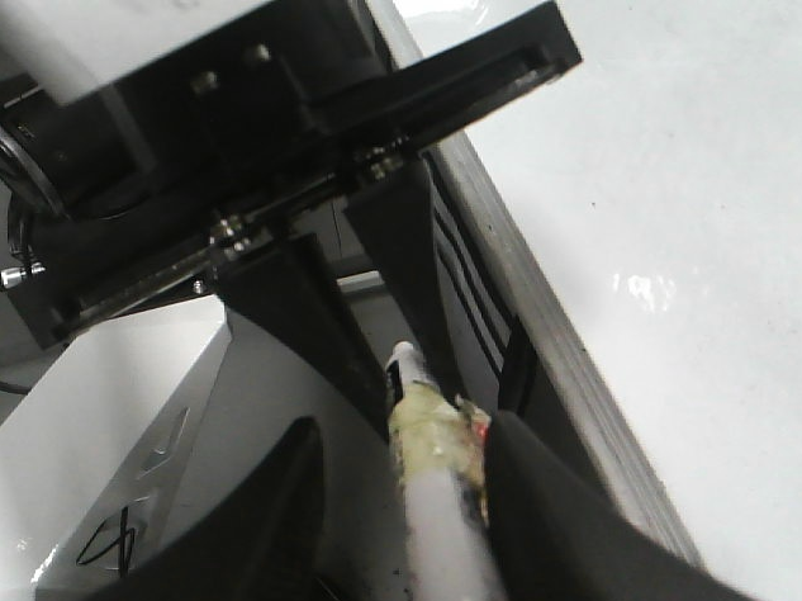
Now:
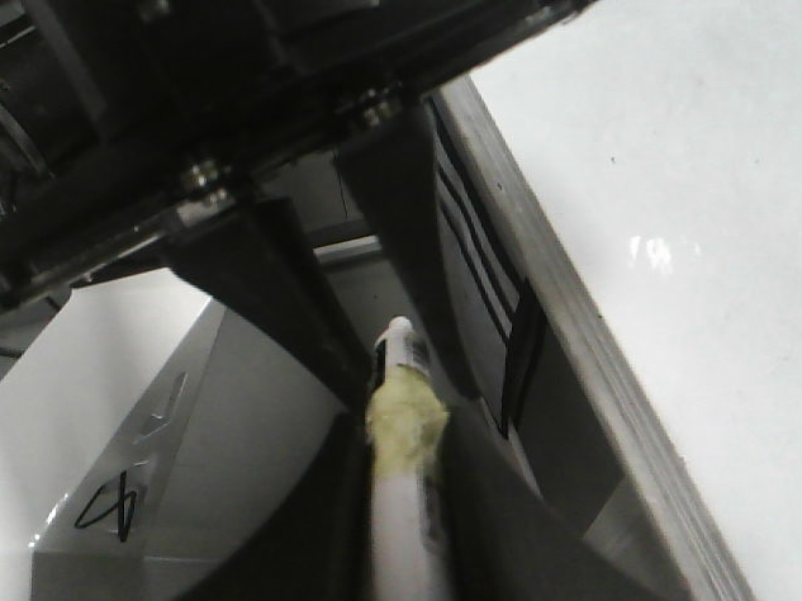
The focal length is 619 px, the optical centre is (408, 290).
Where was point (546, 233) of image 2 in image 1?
[534, 272]
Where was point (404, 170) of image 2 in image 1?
[404, 220]
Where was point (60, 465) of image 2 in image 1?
[63, 501]
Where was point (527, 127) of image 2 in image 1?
[514, 174]
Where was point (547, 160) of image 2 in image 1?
[534, 204]
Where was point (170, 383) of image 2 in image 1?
[172, 419]
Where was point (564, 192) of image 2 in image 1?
[549, 234]
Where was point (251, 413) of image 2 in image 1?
[246, 452]
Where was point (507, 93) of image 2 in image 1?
[495, 142]
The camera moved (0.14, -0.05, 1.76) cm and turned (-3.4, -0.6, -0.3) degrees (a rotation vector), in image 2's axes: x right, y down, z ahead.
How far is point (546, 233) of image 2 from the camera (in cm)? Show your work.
Match in image 1: (534, 272)
Lens distortion: small
Corrected for the turn = (534, 272) rotated by (3.4, 0.6, 0.3) degrees = (541, 236)
Shift in x = 541 - 546 = -5 px, too small to triangulate
Estimated depth ≈ 28.5 cm
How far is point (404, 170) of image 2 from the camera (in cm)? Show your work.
Match in image 1: (404, 220)
Lens distortion: small
Corrected for the turn = (404, 220) rotated by (3.4, 0.6, 0.3) degrees = (411, 182)
Shift in y = 182 - 170 = 12 px
Pixels from centre = 182 - 290 = -108 px
Depth = (focal length × move down - pixels from centre × move ahead) / shift = (619 × (-0.05) - (-108) × 1.76) / 12 = (-30.95 - (-190.08)) / 12 = 159.13 / 12 = 13.3 cm
